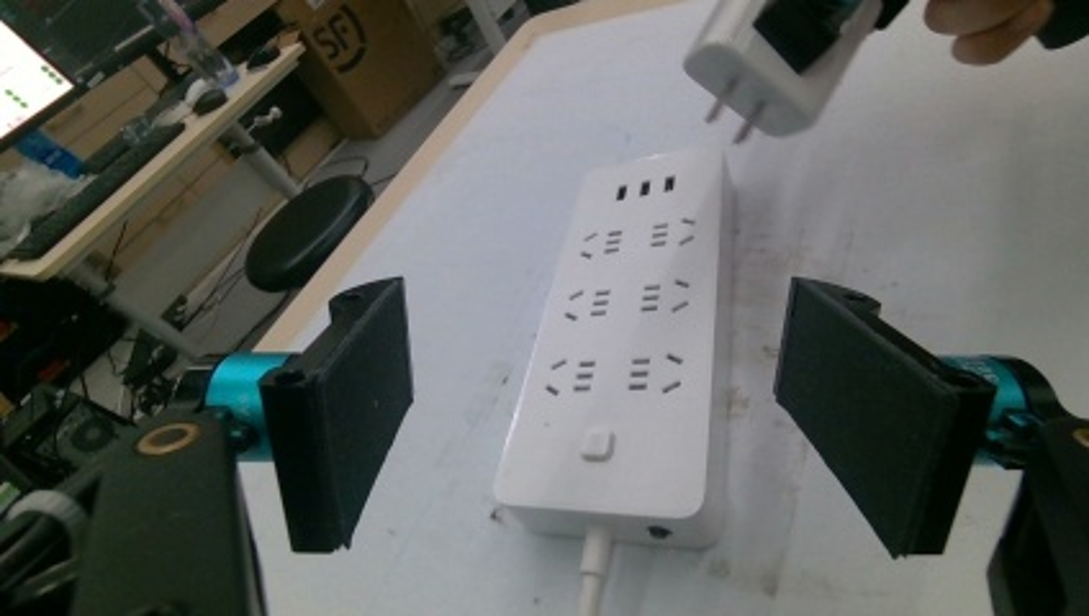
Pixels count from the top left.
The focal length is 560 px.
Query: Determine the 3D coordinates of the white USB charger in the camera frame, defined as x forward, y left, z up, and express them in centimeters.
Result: (17.6, -7.0, 7.6)
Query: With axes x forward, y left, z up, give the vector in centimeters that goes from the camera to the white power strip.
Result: (24.9, -3.8, -1.5)
